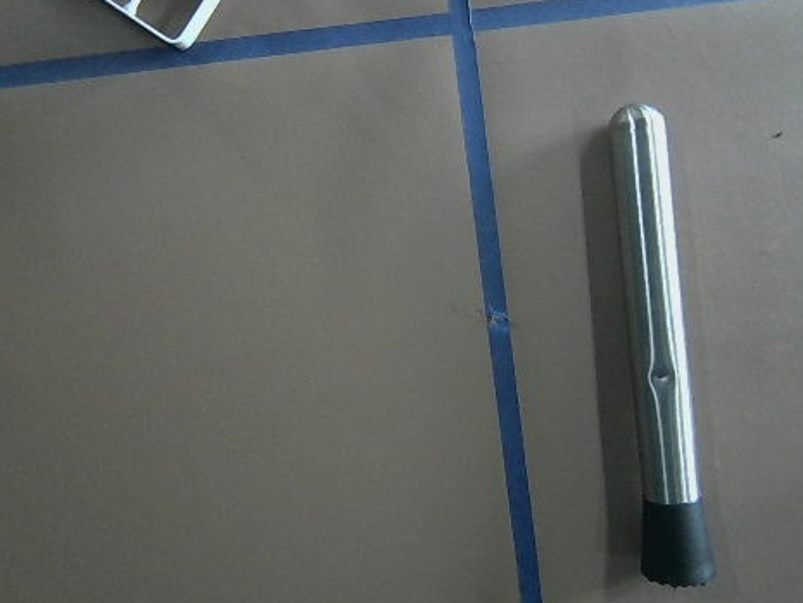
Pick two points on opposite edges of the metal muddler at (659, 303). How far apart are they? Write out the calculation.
True span ≈ 20.7 cm
Edge pixels: (646, 106), (679, 584)
Span in the image = sqrt((679 - 646)^2 + (584 - 106)^2) = 479 px
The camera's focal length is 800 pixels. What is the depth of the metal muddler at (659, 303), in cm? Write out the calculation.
Depth = focal length * true span / span in the image = 800 * 20.7 / 479 = 34.6 cm
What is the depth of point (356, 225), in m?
0.358
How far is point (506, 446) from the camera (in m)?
0.363
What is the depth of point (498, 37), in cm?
35.7
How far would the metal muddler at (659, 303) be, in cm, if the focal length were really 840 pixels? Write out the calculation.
Depth = focal length * true span / span in the image = 840 * 20.7 / 479 = 36.3 cm
